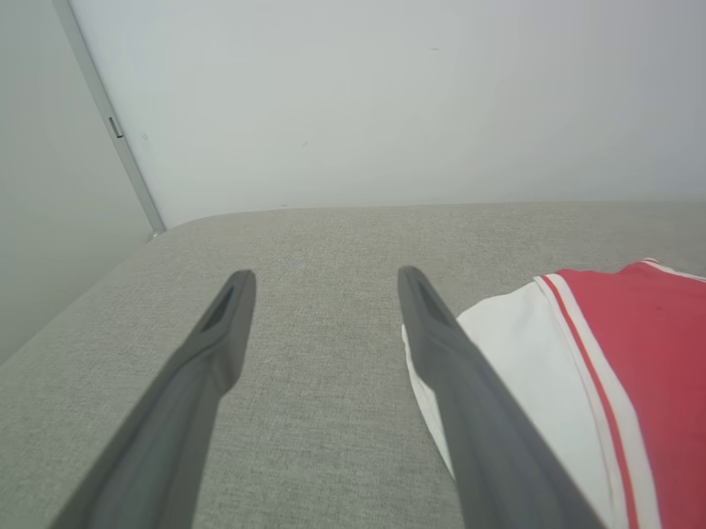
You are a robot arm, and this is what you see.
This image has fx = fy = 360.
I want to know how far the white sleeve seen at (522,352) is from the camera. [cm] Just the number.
22.3

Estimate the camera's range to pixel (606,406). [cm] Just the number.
18.2

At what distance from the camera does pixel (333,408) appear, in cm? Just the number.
21.1

